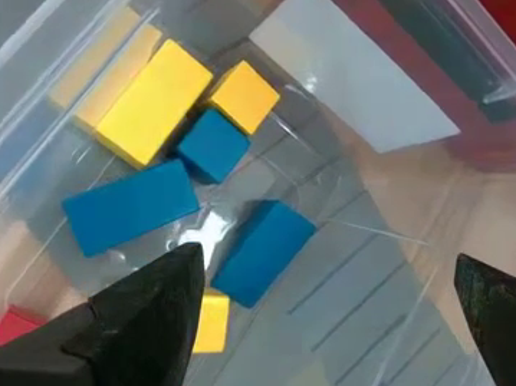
Determine the physical width of the small yellow cube @ (245, 95). The small yellow cube @ (245, 95): about 0.033 meters.
Depth estimate for the small blue cube @ (213, 147), please. 0.258 meters from the camera.
I want to know how far the small yellow cube @ (245, 95) is from the camera. Roughly 0.270 meters.
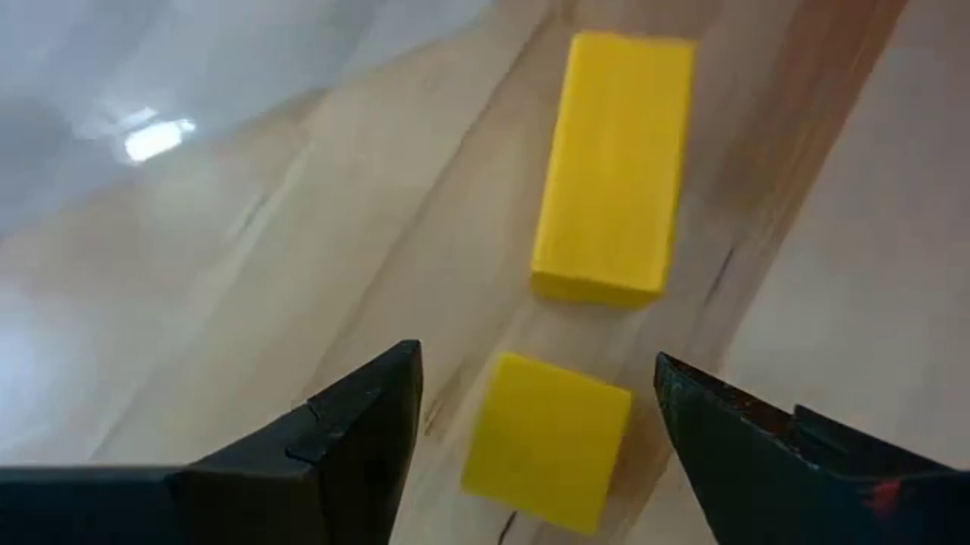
Determine the physical width of the small yellow plastic cube. The small yellow plastic cube: about 0.030 meters.
Depth estimate for the small yellow plastic cube, please. 0.104 meters from the camera.
I want to know how far the longer yellow plastic bar is from the camera. Roughly 0.114 meters.
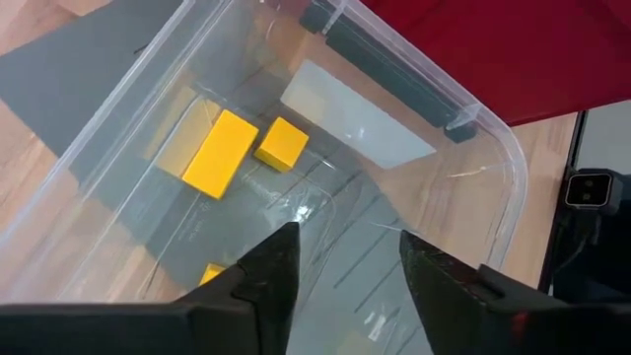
Determine the physical width of the yellow cube. The yellow cube: about 0.031 meters.
Depth estimate for the yellow cube, please. 0.251 meters from the camera.
I want to know how far the yellow bar is from the camera. Roughly 0.232 meters.
